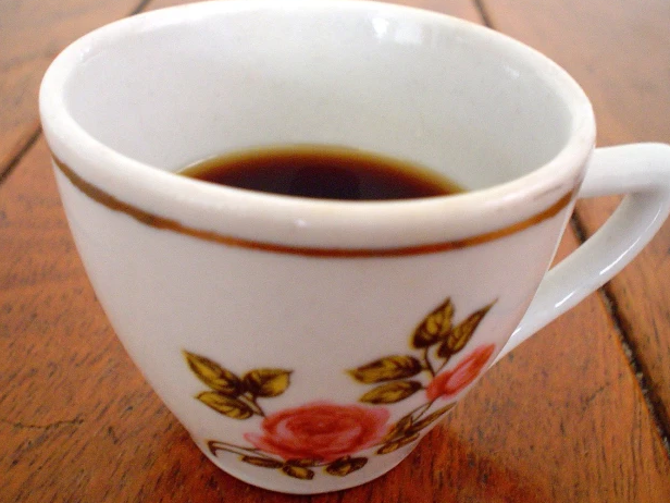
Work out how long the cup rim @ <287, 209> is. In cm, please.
6.0

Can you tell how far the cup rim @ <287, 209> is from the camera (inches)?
4.4

